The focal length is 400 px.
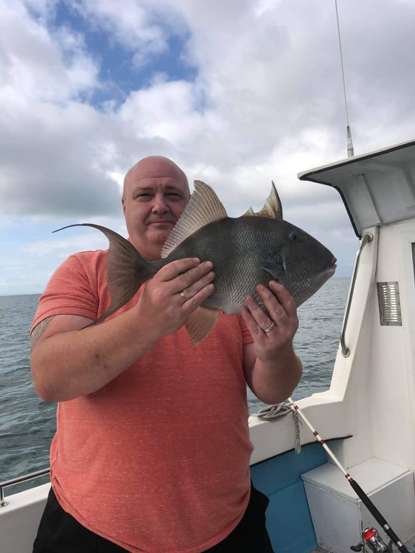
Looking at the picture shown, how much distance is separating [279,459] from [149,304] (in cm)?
257

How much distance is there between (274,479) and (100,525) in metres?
2.10

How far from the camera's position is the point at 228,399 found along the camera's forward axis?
5.93 ft

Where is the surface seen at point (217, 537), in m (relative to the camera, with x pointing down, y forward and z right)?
(1.10, 1.66, 0.04)

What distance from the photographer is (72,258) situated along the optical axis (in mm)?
1920

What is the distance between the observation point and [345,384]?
3.66m

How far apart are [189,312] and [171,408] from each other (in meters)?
0.51

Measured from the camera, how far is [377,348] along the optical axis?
3773 millimetres

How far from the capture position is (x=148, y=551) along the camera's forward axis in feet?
5.11

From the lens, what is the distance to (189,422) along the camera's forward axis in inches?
66.6

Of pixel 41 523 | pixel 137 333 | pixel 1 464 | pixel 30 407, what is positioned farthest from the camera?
pixel 30 407

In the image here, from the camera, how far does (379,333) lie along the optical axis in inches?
148

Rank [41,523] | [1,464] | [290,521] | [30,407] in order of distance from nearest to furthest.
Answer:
[41,523] < [290,521] < [1,464] < [30,407]

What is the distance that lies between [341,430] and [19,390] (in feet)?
38.8

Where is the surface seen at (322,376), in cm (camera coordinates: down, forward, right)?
(295, 1168, 340)

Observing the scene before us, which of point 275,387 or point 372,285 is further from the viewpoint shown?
point 372,285

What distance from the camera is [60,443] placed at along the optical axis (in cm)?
175

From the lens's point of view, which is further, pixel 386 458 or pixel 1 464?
pixel 1 464

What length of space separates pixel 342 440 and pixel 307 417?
51 cm

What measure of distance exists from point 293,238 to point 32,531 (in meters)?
2.18

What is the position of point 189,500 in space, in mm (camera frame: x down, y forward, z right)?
(921, 1628, -73)

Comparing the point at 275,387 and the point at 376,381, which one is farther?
the point at 376,381

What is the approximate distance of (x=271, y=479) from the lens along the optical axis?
3.26m
